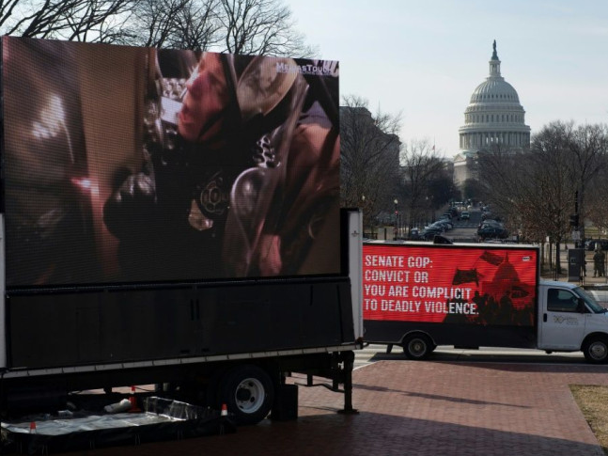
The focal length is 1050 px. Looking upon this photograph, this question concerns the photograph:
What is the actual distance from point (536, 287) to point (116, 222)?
40.5 ft

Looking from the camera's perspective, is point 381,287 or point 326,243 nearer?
point 326,243

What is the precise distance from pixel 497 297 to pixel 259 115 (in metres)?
10.4

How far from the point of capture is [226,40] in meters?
53.5

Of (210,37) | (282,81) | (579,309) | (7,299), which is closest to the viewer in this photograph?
(7,299)

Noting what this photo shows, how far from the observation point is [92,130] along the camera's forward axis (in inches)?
526

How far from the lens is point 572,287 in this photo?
23.5 metres

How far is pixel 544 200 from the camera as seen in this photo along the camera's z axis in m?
59.2

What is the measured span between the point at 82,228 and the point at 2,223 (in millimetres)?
1067

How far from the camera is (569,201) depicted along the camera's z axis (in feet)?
205

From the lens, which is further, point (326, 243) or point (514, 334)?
point (514, 334)

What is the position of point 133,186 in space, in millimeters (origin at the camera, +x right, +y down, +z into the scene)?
(-2208, -537, 13701)

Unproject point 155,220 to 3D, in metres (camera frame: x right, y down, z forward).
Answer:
(-1.96, -0.10, 13.90)

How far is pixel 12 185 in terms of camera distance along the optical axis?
41.7 ft

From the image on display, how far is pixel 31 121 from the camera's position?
12.9 meters

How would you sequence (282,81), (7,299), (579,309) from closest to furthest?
(7,299) → (282,81) → (579,309)

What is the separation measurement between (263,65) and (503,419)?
6505 mm

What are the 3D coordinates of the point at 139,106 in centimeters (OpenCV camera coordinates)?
(-214, -158, 1375)

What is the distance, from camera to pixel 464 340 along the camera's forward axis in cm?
2354

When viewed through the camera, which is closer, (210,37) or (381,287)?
(381,287)

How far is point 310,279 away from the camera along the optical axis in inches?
598

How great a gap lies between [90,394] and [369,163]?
60.4 metres

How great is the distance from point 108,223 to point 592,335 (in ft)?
44.0
